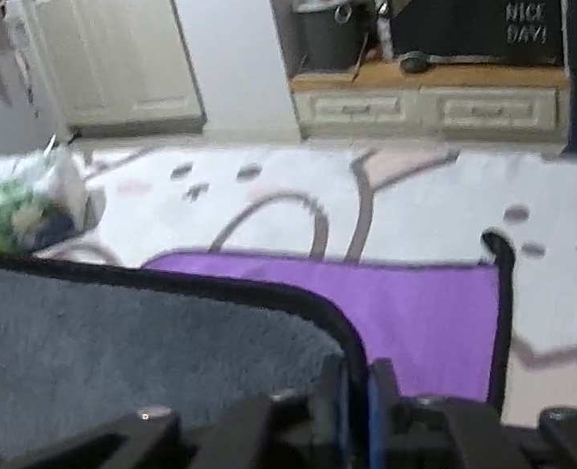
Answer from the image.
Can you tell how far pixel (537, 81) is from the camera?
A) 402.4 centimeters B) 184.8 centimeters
B)

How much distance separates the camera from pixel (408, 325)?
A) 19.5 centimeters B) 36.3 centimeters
B)

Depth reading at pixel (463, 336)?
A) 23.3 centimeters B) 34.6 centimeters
B)

